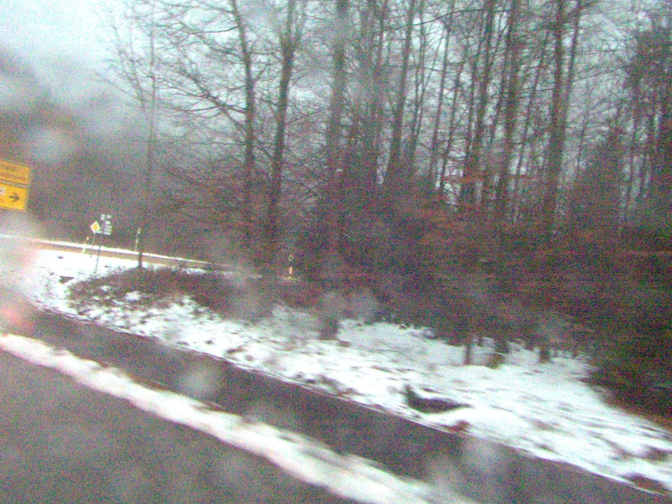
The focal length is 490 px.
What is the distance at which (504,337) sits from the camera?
10.8 m

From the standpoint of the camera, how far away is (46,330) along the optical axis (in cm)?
726

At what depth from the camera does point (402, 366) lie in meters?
9.00

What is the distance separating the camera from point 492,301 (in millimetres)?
11294

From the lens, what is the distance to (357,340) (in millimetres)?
12247

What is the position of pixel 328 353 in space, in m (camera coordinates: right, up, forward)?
(-0.14, -1.86, 9.17)

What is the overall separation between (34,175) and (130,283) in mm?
4626

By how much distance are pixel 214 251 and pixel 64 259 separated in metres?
18.1

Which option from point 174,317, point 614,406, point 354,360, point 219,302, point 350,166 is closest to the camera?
point 614,406

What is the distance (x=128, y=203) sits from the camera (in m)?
15.3

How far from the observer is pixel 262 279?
18263 millimetres

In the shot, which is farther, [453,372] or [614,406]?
[453,372]

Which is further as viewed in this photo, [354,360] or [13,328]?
[354,360]

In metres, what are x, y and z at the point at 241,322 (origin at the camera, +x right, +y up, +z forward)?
(-2.28, -1.65, 11.69)

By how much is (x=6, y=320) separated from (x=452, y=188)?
784 centimetres

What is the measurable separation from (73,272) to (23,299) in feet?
43.9

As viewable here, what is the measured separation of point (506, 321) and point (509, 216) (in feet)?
7.58

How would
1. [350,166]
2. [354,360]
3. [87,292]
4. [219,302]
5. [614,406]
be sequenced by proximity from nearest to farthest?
[614,406]
[354,360]
[350,166]
[219,302]
[87,292]

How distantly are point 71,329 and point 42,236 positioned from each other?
339 inches

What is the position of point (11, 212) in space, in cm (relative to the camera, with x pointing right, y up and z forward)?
(-945, 111, 1449)

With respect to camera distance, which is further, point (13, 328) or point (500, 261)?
point (500, 261)

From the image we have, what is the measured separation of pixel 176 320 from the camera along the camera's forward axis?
1078cm

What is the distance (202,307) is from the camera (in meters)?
12.7
